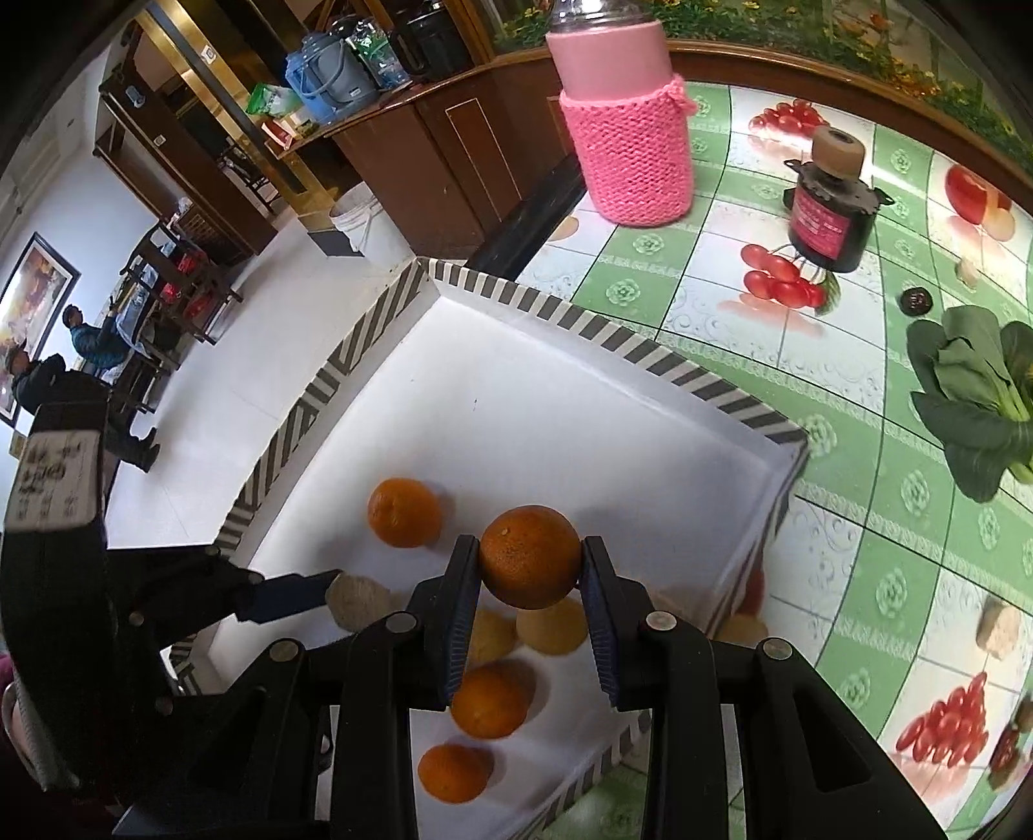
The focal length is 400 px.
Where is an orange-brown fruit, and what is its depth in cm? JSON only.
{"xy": [529, 549], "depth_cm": 10.5}
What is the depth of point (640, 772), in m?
0.123
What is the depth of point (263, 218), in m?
2.365
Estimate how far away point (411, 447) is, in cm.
20.4
